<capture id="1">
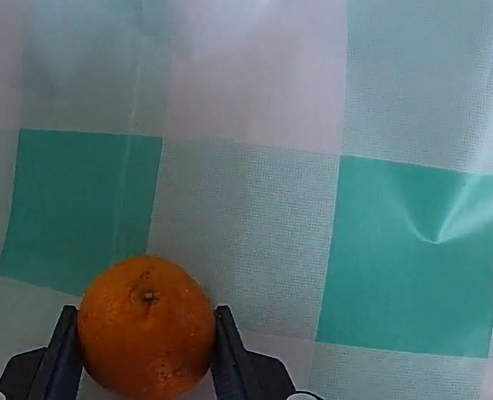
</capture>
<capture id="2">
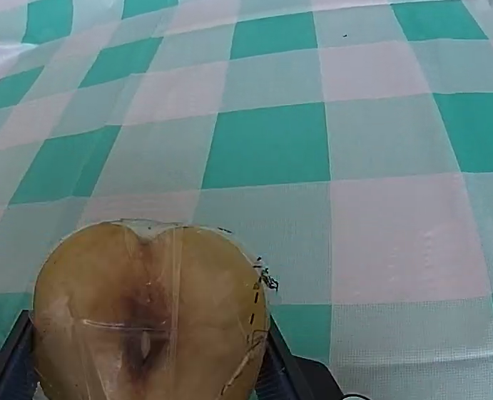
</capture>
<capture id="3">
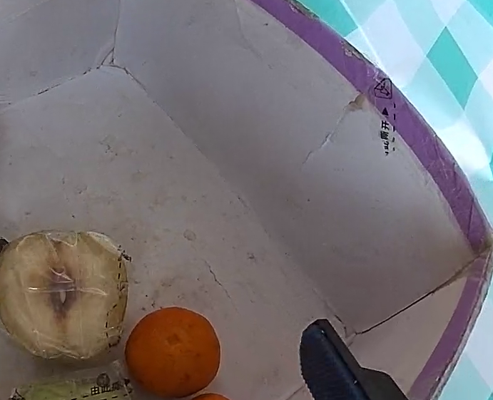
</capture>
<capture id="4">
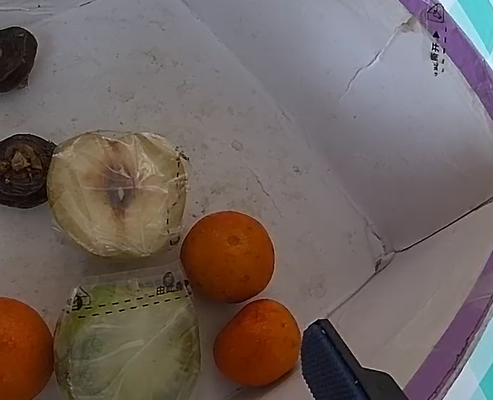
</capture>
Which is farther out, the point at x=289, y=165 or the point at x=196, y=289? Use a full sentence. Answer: Between the point at x=289, y=165 and the point at x=196, y=289, the greater distance from the camera belongs to the point at x=289, y=165.
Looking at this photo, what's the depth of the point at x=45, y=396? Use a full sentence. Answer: The point at x=45, y=396 lies at roughly 6.5 inches from the camera.
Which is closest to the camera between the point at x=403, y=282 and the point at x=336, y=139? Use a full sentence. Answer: Comparing how far the point at x=403, y=282 and the point at x=336, y=139 are from the camera, the nearer is the point at x=403, y=282.
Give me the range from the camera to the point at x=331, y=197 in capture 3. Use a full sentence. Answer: The depth of the point at x=331, y=197 in capture 3 is 8.6 inches.
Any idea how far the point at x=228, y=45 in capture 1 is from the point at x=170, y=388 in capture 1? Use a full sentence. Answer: Going straight from the point at x=228, y=45 in capture 1 to the point at x=170, y=388 in capture 1 covers 4.1 inches.
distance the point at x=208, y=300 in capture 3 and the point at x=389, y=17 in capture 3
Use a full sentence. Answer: The distance of the point at x=208, y=300 in capture 3 from the point at x=389, y=17 in capture 3 is about 9.8 inches.
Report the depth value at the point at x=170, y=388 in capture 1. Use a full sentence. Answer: Along the camera's viewing axis, the point at x=170, y=388 in capture 1 is 4.0 inches out.
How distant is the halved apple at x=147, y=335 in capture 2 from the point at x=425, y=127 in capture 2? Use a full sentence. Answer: The segment joining the point at x=425, y=127 in capture 2 and the halved apple at x=147, y=335 in capture 2 has a length of 6.3 inches.
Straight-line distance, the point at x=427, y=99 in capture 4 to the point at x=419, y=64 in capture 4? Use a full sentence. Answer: Taking depth into account, the point at x=427, y=99 in capture 4 and the point at x=419, y=64 in capture 4 are 0.7 inches apart.
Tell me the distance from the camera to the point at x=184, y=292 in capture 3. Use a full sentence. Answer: The camera is separated from the point at x=184, y=292 in capture 3 by 8.9 inches.
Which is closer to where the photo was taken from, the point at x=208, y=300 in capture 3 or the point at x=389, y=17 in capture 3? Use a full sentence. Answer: Out of the point at x=208, y=300 in capture 3 and the point at x=389, y=17 in capture 3, closest to the camera is the point at x=208, y=300 in capture 3.
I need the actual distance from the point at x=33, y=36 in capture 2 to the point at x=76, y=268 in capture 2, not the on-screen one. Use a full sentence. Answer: As the crow flies, the point at x=33, y=36 in capture 2 to the point at x=76, y=268 in capture 2 is 15.1 inches.
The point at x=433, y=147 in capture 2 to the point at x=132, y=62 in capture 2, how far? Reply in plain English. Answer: Straight-line distance, the point at x=433, y=147 in capture 2 to the point at x=132, y=62 in capture 2: 8.6 inches.
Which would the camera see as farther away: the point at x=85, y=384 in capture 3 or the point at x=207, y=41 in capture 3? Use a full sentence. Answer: When the point at x=85, y=384 in capture 3 and the point at x=207, y=41 in capture 3 are compared by camera distance, the farther is the point at x=207, y=41 in capture 3.
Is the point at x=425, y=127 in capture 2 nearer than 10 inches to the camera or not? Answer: yes
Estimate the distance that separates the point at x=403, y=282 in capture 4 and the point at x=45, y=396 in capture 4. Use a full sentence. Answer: Going straight from the point at x=403, y=282 in capture 4 to the point at x=45, y=396 in capture 4 covers 6.6 inches.
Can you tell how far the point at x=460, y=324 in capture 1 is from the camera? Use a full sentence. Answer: The distance between the lens and the point at x=460, y=324 in capture 1 is 4.8 inches.
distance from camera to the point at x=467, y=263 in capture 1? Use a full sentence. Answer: Judging by eye, the point at x=467, y=263 in capture 1 is 5.0 inches from the camera.
